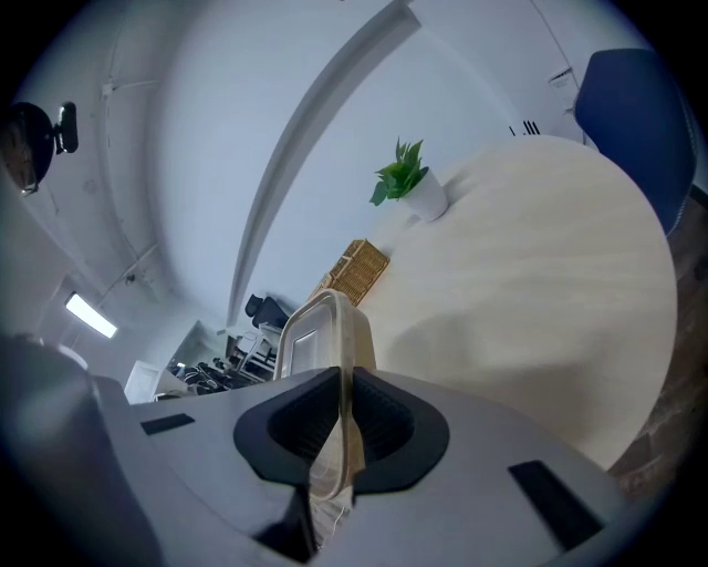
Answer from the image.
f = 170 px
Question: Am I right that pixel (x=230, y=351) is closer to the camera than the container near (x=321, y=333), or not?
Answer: No

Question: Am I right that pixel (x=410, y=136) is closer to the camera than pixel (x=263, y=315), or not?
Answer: Yes

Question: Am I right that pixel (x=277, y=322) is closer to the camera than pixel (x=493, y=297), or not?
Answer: No

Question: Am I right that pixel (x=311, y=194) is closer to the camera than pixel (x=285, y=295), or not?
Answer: Yes

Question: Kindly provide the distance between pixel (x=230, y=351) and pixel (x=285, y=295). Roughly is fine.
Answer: Approximately 3.7 meters

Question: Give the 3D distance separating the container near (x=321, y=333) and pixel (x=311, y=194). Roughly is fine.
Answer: Approximately 1.2 meters

